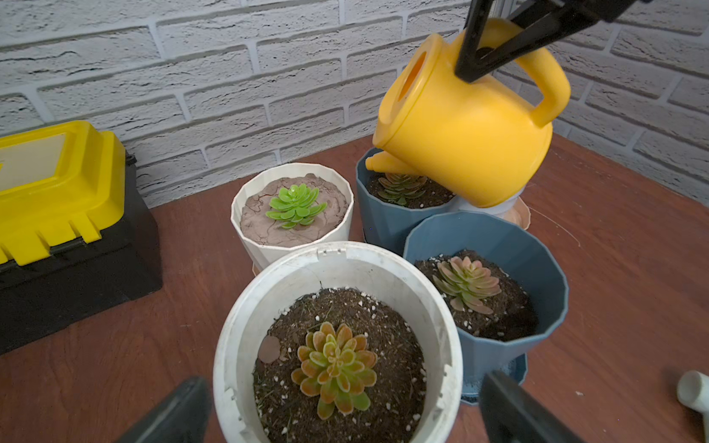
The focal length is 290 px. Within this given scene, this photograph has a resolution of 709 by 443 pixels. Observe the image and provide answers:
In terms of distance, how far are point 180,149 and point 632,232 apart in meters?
0.759

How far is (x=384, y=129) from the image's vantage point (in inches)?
9.87

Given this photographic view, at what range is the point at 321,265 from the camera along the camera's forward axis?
262 mm

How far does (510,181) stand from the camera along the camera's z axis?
0.827 ft

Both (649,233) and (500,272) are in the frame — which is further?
(649,233)

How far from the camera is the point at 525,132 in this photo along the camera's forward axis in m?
0.240

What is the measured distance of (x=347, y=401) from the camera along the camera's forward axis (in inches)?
8.14

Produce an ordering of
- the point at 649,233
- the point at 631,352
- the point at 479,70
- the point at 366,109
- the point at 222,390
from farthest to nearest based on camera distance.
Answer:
the point at 366,109 → the point at 649,233 → the point at 631,352 → the point at 479,70 → the point at 222,390

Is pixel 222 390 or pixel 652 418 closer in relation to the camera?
pixel 222 390

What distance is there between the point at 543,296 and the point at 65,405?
49.7 cm

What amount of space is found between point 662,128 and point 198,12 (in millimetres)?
800

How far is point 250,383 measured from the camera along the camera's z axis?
21.4 centimetres

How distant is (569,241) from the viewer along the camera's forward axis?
0.440m

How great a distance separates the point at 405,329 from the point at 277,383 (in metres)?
0.113

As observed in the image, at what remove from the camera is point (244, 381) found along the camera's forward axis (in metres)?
0.208

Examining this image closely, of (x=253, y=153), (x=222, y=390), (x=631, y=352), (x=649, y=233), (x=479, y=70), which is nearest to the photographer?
(x=222, y=390)

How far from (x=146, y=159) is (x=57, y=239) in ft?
0.860

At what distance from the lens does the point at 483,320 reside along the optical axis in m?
0.276

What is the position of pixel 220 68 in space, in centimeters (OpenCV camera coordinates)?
(-22.6, -24.0, 47.5)

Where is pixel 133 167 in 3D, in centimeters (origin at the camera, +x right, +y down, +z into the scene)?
(-31.9, -7.3, 40.5)

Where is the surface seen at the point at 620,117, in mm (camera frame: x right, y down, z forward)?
(515, -190, 570)

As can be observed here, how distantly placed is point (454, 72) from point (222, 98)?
0.430m
